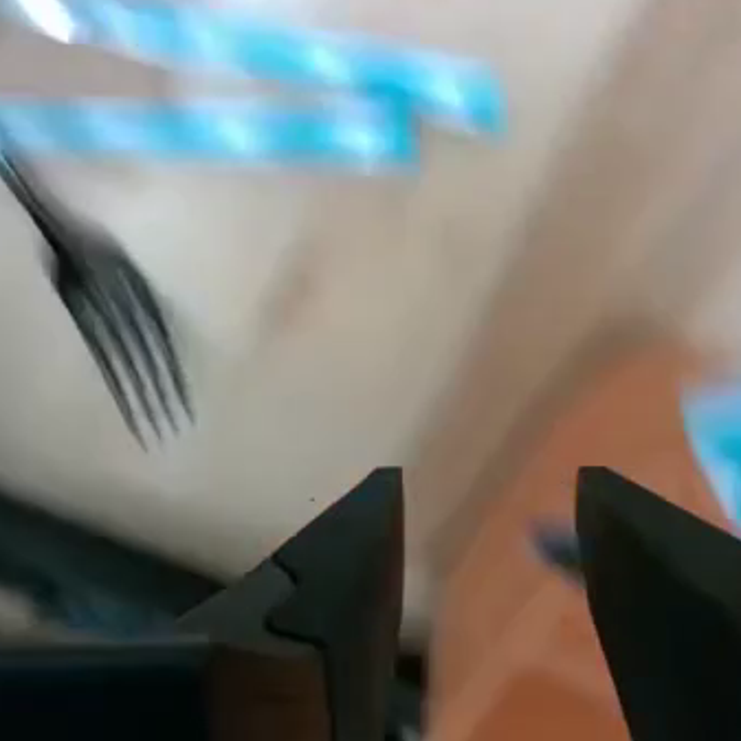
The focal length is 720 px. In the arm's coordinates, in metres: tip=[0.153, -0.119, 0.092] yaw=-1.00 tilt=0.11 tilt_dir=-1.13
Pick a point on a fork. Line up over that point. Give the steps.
Fork: at (113, 304)
Spot straight below the gripper: (425, 322)
Offset right in the picture ≈ -0.082 m
Offset up in the picture ≈ 0.010 m
Picture right, in the arm's axes = (cos(yaw), sin(yaw)) = (cos(-1.00), sin(-1.00)) = (0.540, -0.841)
Picture up, in the arm's axes = (-sin(yaw), cos(yaw)) = (0.841, 0.540)
Move = offset right · picture right + offset up · picture up = -0.082 · (0.540, -0.841) + 0.010 · (0.841, 0.540) = (-0.036, 0.074) m
Goal = tip + move = (0.153, -0.119) + (-0.036, 0.074) = (0.117, -0.045) m
Length of the move = √((-0.036)² + 0.074²) = 0.082 m
Lined up already (within 0.02 m)? 0.082 ≥ 0.02, so no
